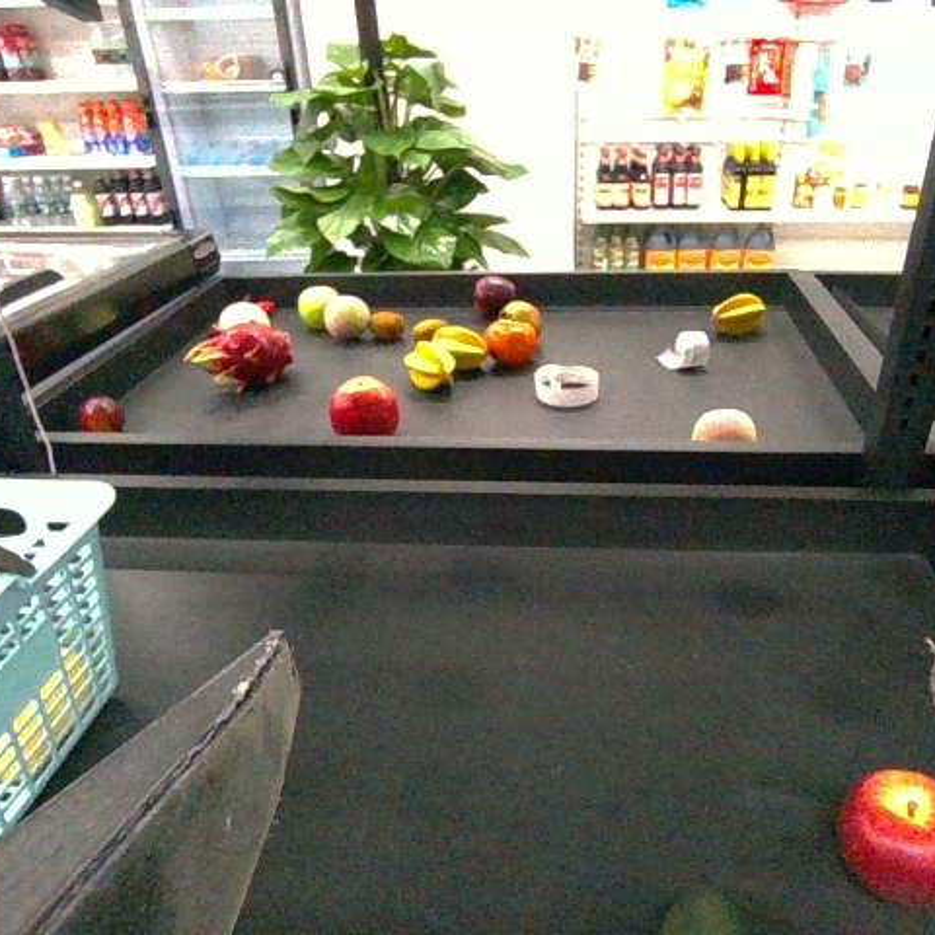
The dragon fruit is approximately 0.095 meters in width.
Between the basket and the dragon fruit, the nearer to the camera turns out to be the basket.
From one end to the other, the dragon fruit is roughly 0.138 meters.
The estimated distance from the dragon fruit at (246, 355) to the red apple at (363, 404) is 0.258 meters.
